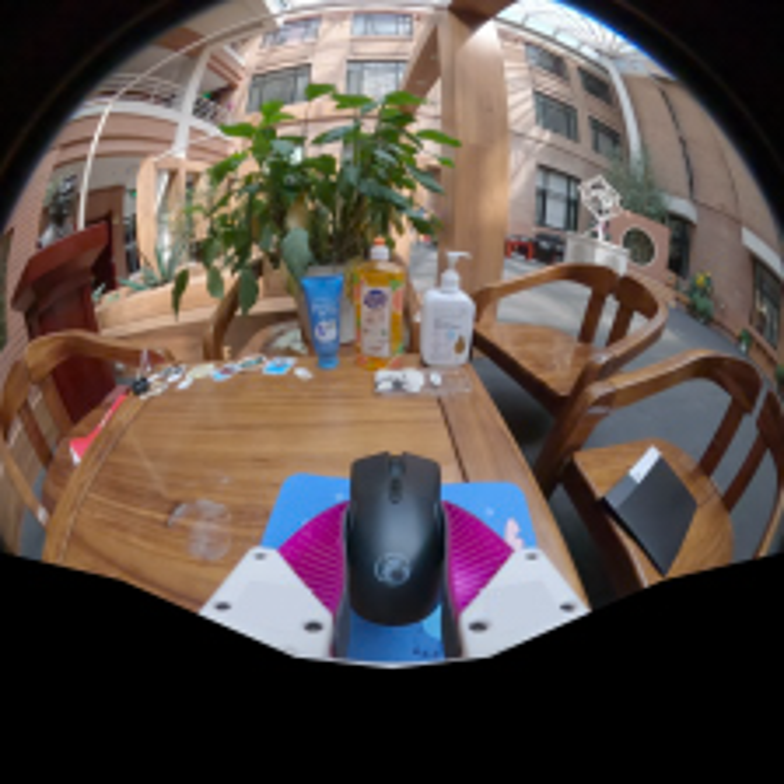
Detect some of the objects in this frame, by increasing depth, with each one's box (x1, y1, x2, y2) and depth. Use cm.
1. blue mouse pad: [259, 472, 536, 662]; 28.5 cm
2. orange liquid soap bottle: [354, 238, 406, 371]; 45.5 cm
3. blue squeeze tube: [301, 276, 343, 368]; 46.9 cm
4. white pump bottle: [420, 252, 476, 368]; 50.2 cm
5. green potted plant: [192, 84, 458, 312]; 71.9 cm
6. wooden chair: [472, 262, 668, 416]; 90.8 cm

